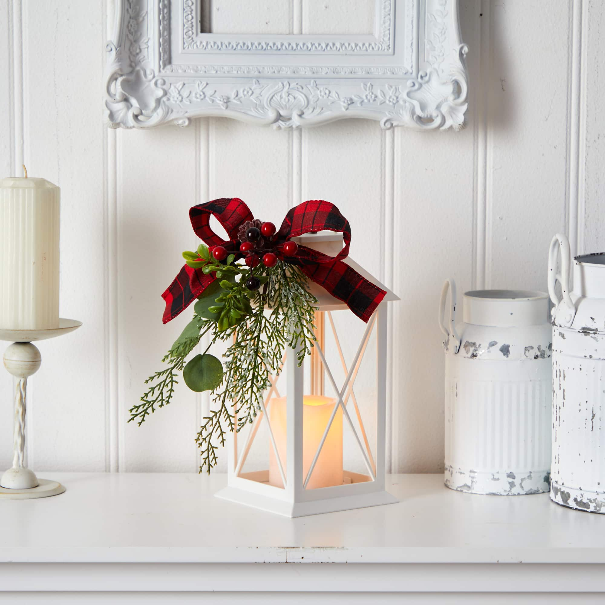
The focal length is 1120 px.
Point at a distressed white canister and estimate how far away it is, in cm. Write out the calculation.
Position in the image: (497, 392)
Edge pixels: (495, 290), (499, 493)
Size in the image = √((499 − 495)² + (493 − 290)²) = 203 px
Actual size ≈ 21.5 cm
Depth = focal length × actual size / size in the image = 1120 × 21.5 / 203 = 118.6 cm
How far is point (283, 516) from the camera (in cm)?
110.9
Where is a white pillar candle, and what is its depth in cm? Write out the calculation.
Position in the image: (309, 441)
Edge pixels: (302, 398), (319, 487)
Size in the image = √((319 − 302)² + (487 − 398)²) = 91 px
Actual size ≈ 9.3 cm
Depth = focal length × actual size / size in the image = 1120 × 9.3 / 91 = 114.5 cm
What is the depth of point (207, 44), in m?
1.242
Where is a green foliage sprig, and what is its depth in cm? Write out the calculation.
Position in the image: (246, 349)
Edge pixels: (199, 470), (283, 263)
Size in the image = √((283 − 199)² + (470 − 263)²) = 223 px
Actual size ≈ 21.7 cm
Depth = focal length × actual size / size in the image = 1120 × 21.7 / 223 = 109.0 cm
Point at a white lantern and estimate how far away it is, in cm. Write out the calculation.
Position in the image: (320, 415)
Edge pixels: (289, 515), (364, 270)
Size in the image = √((364 − 289)² + (515 − 270)²) = 256 px
Actual size ≈ 26.6 cm
Depth = focal length × actual size / size in the image = 1120 × 26.6 / 256 = 116.4 cm
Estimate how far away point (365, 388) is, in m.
1.297
